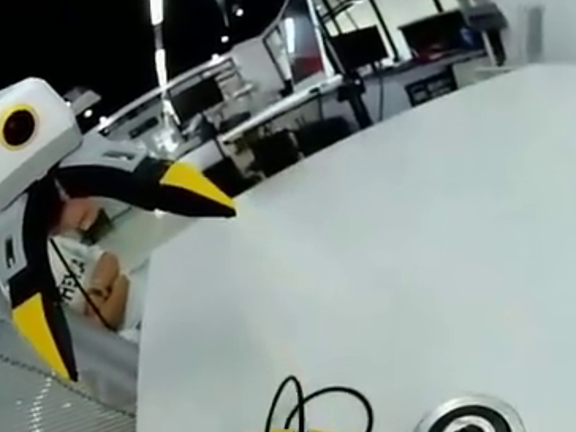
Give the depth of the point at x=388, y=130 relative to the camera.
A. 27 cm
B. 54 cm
B
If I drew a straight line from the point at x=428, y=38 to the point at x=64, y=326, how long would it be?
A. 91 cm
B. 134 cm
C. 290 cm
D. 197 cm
C
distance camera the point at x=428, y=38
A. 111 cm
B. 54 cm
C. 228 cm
C
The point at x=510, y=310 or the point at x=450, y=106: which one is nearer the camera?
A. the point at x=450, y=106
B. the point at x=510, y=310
B
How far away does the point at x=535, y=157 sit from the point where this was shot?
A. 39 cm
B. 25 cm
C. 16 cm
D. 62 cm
B
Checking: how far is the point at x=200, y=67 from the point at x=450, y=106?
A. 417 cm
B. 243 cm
A
